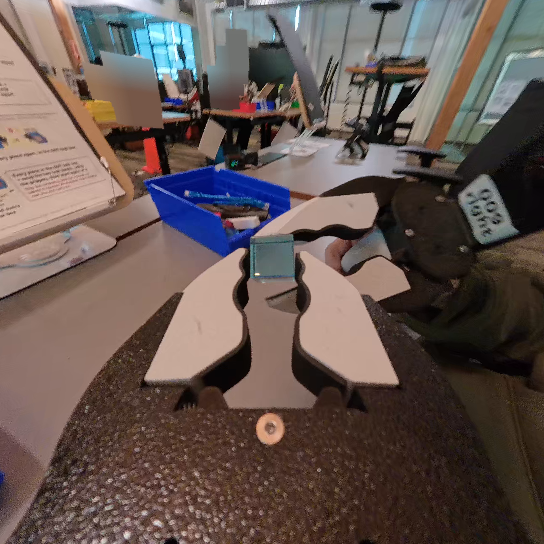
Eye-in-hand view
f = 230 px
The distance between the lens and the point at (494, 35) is 15.0 feet.
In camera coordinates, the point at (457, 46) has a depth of 16.0 feet.
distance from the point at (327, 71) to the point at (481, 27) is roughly 6.7 feet
